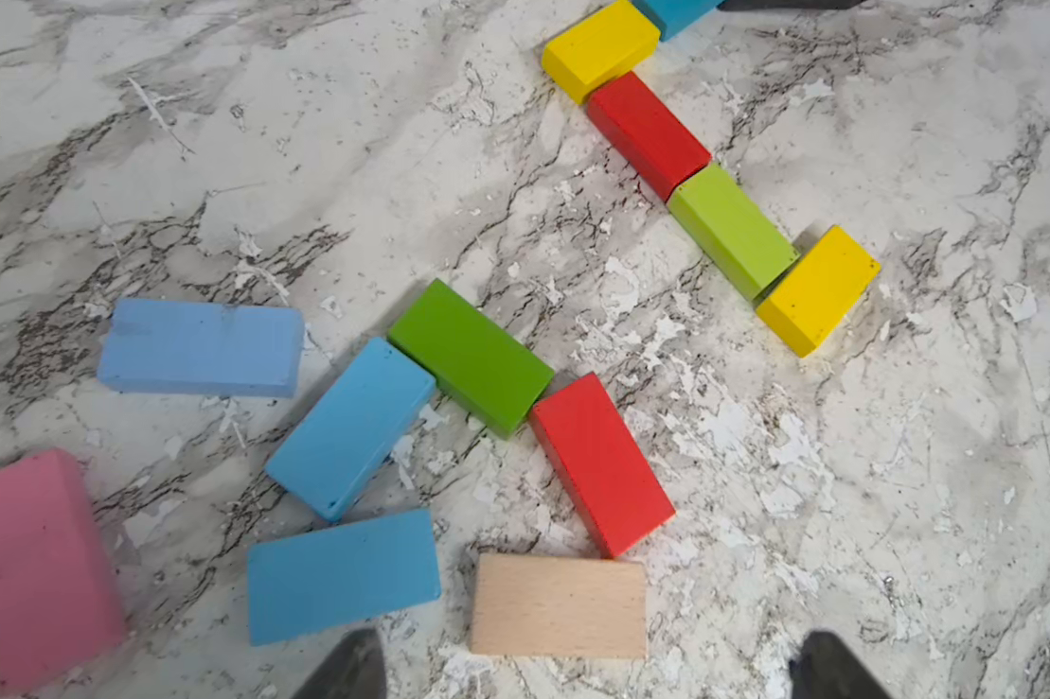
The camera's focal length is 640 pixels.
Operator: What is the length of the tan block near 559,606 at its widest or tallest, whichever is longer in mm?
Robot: approximately 60mm
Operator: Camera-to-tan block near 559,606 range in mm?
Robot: approximately 216mm
